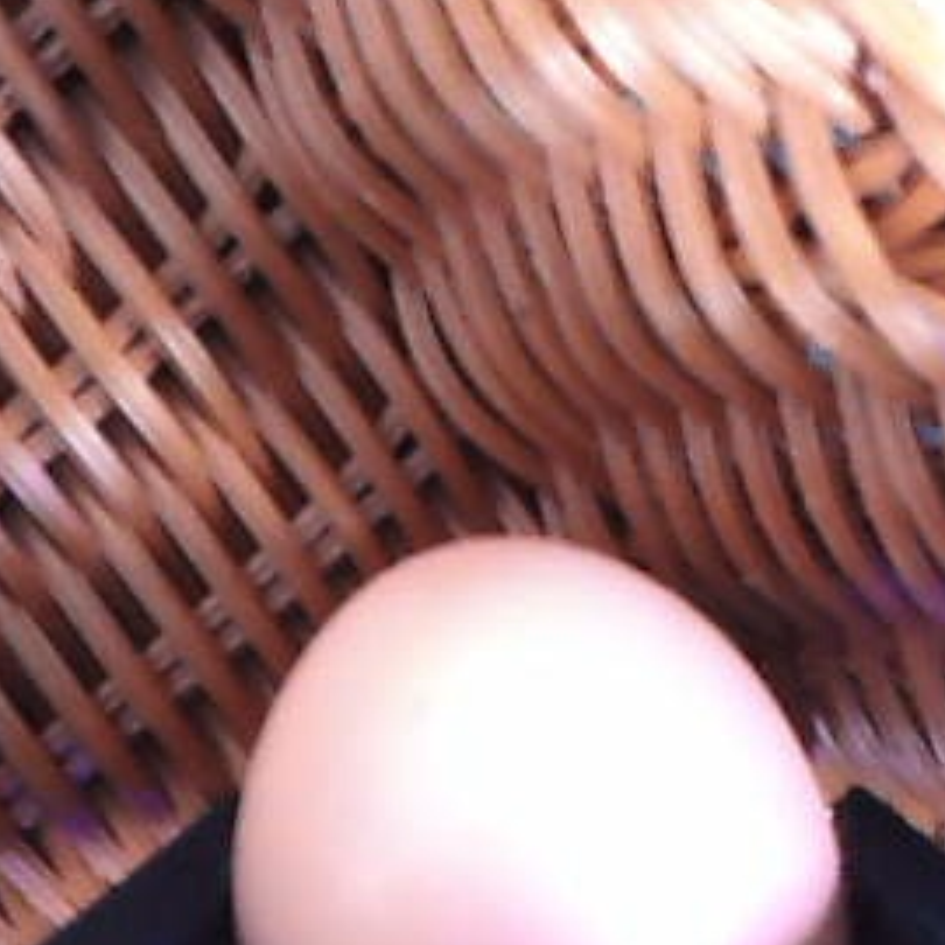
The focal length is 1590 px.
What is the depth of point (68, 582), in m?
0.13
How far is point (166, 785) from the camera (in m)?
0.14
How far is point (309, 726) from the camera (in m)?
0.09
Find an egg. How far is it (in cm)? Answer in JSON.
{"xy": [544, 908], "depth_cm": 8.7}
